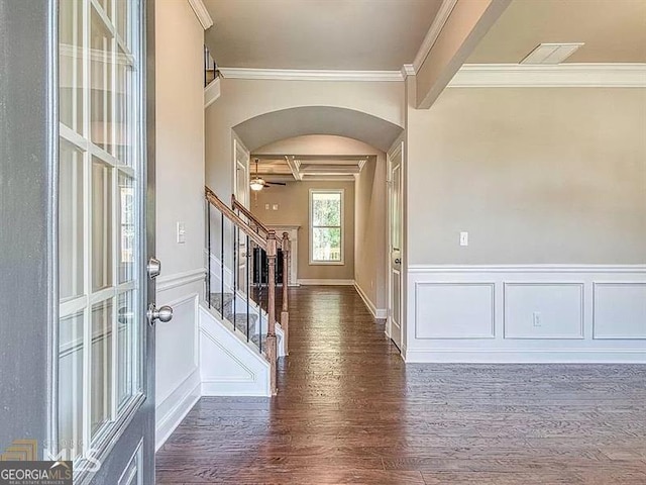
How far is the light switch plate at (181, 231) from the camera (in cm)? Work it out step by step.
Opposite edges: (180, 221), (180, 244)
Real size: about 13.9 cm
Apparent size = 244 - 221 = 23 px
Focal length: about 430 px
Distance = focal length * real size / apparent size = 430 * 13.9 / 23 = 259.9 cm
